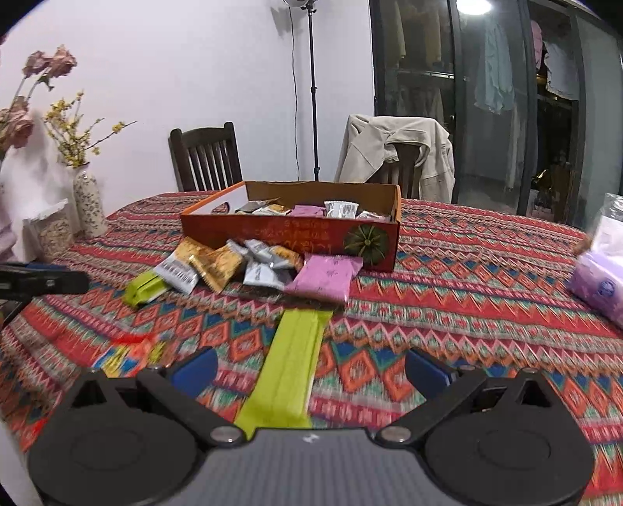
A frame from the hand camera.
what is distance of the surface at (90,392) to the camera
Report lengths in cm. No need to be exact.

6

Camera distance of the surface at (262,127)? Report lengths in cm. No need to be exact.

139

Let me check the distance from the surface at (103,304) to the surface at (90,392). Report lengths in cm. No need to be exact.

33

From the camera's point of view, which is nearer: the surface at (103,304) or the surface at (387,418)?

surface at (387,418)

In this picture, how far from the camera is the surface at (246,144)? Report lengths in cm. No need to be exact.

132

